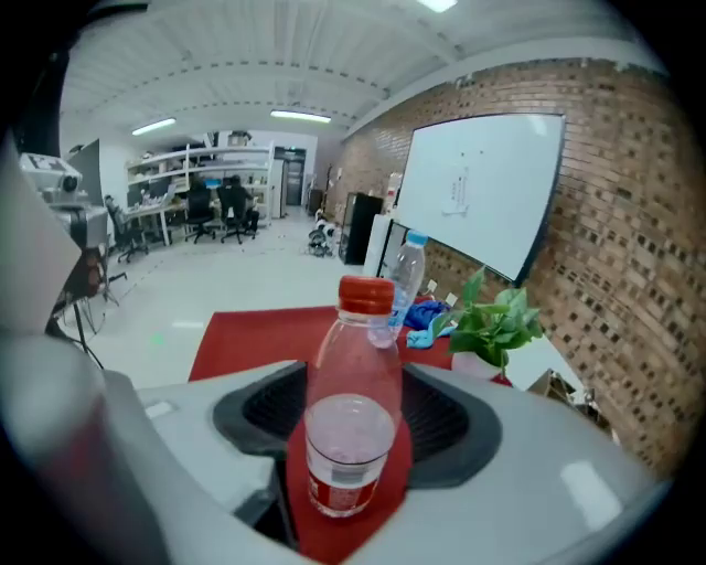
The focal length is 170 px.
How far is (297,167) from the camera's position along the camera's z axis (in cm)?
442.2

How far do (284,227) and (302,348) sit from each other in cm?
423.2

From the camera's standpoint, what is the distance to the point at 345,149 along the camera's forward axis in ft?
11.471

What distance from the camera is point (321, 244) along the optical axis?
291.5 centimetres

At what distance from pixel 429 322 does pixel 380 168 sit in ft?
8.726

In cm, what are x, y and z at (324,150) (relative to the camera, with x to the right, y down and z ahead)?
(-81.2, -354.0, 378.4)

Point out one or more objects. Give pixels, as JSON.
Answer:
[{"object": "bottle", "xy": [354, 408]}]

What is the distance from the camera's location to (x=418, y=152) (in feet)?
3.799

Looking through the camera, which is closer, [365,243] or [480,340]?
[480,340]

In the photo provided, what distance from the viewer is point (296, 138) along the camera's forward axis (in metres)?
3.649

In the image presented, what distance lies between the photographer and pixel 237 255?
2.269 metres

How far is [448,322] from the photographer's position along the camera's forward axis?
21.9cm

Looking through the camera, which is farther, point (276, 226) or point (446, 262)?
point (276, 226)

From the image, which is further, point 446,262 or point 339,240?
point 339,240

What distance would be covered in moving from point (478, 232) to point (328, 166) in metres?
4.758

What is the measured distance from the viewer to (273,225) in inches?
154.96

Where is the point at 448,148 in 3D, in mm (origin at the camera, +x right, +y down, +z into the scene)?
(661, -943, 900)

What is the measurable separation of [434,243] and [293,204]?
16.543 feet
